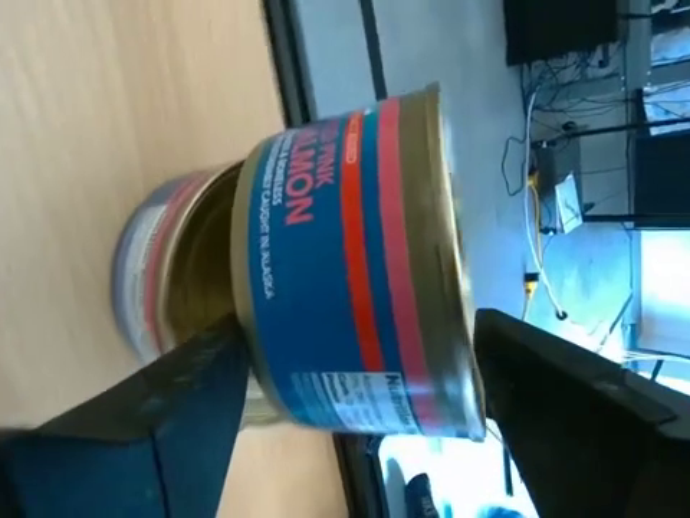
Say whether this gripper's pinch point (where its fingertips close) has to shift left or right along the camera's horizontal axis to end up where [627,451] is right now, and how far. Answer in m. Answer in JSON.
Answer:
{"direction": "right", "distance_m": 0.034}

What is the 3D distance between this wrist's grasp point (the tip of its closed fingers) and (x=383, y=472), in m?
0.237

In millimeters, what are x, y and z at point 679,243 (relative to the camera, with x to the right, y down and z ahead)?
(2360, -106, 3463)

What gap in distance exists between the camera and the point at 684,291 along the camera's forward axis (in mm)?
3564

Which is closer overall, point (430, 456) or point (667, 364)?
point (430, 456)

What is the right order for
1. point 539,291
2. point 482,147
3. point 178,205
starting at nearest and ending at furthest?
point 178,205 → point 482,147 → point 539,291

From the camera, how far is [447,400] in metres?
0.093

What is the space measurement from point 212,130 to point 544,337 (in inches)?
5.43

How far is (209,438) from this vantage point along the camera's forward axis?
0.252ft

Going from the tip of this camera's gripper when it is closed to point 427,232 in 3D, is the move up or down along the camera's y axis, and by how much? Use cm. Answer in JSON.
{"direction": "up", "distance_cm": 2.4}

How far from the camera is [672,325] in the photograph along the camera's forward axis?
12.071 feet

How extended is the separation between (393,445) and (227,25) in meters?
0.273

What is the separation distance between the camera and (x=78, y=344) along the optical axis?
0.142m

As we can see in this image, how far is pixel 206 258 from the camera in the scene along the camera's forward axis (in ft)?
0.392

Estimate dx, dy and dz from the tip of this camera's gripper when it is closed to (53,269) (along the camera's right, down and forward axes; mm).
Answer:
(-91, -16, 26)

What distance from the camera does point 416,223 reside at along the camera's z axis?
0.087 m

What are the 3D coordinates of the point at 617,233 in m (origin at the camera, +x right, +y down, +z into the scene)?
(2.010, -0.186, 3.595)

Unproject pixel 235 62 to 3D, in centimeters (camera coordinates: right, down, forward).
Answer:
(-4.3, -7.7, 18.1)

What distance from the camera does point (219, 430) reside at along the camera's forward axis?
0.082 meters

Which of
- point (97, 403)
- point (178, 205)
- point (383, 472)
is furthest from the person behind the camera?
point (383, 472)

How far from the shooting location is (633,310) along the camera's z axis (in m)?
3.859

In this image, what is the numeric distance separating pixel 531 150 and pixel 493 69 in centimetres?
53.8

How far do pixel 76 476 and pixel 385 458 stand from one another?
0.300 metres

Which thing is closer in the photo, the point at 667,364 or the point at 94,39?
the point at 94,39

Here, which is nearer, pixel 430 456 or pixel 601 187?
pixel 430 456

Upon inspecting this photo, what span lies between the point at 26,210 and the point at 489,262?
221.1 cm

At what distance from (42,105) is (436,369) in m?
0.132
